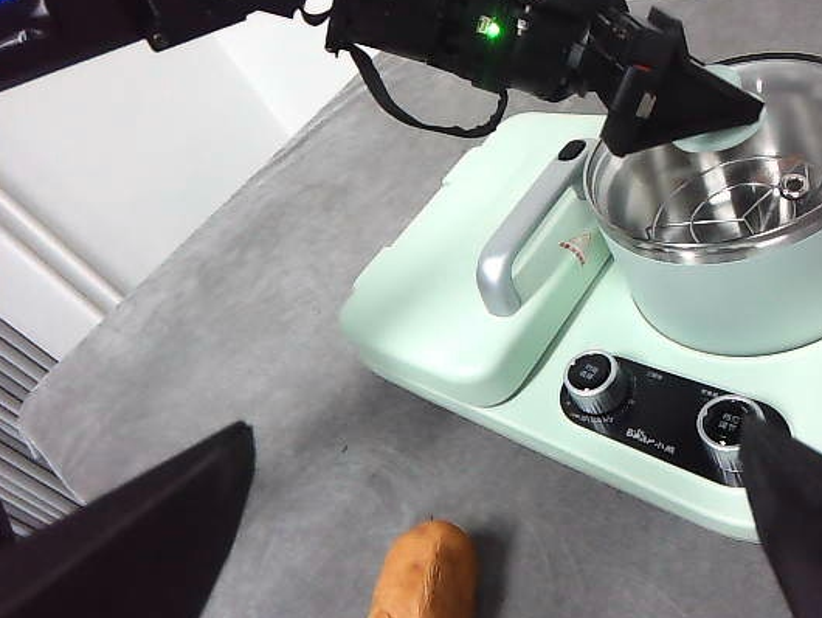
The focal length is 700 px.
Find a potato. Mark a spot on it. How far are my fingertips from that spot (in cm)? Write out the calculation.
Where the fingertips would meet: pixel (502, 442), depth ≈ 12.3 cm
Potato: pixel (427, 583), depth ≈ 38.6 cm
Ahead = object depth - fingertip depth = 38.6 - 12.3 = 26.3 cm
Right of the fingertips ≈ -3.9 cm
Down from the fingertips ≈ 14.1 cm
Total distance = √(ahead² + right² + down²) = √(26.3² + (-3.9)² + 14.1²) = 30.1 cm
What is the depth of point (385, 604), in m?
0.386
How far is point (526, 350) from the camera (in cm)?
43.7
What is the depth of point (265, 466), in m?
0.571
